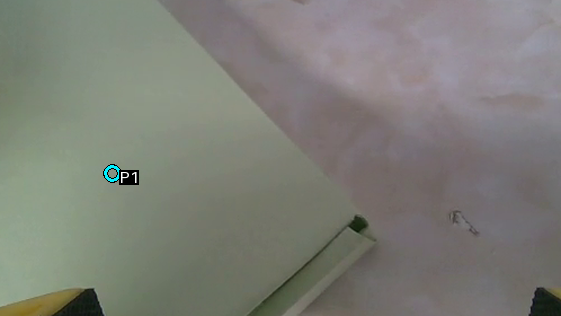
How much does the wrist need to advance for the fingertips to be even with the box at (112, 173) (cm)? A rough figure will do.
5
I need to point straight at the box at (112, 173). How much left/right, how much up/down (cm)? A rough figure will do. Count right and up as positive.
(-6, +1)
